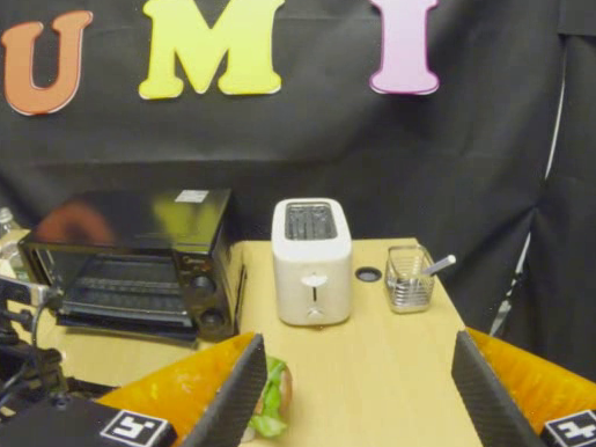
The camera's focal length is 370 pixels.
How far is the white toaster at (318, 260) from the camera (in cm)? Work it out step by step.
Real size ≈ 11.2 cm
Opposite edges: (274, 262), (351, 260)
Size in the image = √((351 - 274)² + (262 - 260)²) = 77 px
Distance from the camera = focal length · real size / size in the image = 370 · 11.2 / 77 = 53.8 cm
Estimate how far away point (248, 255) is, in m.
0.756
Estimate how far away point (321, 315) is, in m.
0.557
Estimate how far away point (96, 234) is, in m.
0.452
